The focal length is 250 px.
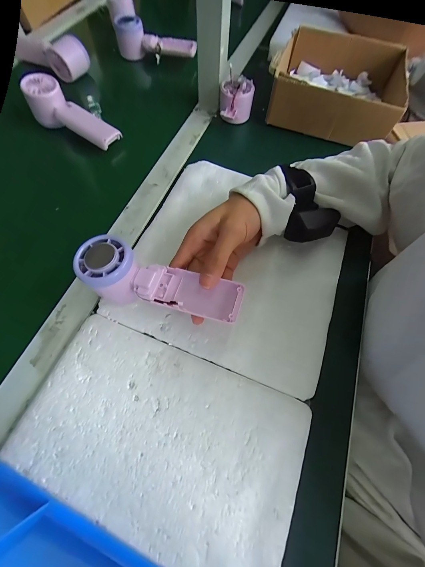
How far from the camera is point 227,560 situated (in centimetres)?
19.2

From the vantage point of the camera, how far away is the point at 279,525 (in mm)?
202

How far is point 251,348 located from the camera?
0.881 feet

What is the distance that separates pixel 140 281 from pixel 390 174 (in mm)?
306

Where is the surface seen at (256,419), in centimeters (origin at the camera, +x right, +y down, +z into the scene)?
(4.1, 12.8, 23.4)

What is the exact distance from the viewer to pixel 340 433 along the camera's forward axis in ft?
1.337

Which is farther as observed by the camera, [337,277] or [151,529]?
[337,277]

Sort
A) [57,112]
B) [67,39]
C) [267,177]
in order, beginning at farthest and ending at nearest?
[67,39]
[57,112]
[267,177]

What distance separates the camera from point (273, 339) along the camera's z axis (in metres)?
0.274

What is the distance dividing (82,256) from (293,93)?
1.315ft

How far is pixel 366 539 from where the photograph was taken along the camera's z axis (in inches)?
10.69

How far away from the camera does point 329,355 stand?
1.383 feet

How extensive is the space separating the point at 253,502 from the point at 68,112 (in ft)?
1.825

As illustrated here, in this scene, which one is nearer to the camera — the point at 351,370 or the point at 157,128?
the point at 351,370

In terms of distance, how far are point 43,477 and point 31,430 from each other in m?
0.039

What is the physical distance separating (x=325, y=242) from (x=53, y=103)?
0.460 metres

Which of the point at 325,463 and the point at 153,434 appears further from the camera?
the point at 325,463

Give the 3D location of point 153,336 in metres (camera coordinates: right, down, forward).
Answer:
(-0.064, 0.058, 0.269)

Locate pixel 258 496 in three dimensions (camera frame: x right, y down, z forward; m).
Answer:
(0.039, 0.180, 0.209)

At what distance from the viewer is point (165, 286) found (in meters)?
0.253

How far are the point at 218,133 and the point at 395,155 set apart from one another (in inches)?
11.59

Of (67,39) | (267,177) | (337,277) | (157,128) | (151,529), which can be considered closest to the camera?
(151,529)

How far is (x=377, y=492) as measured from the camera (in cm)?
26.8
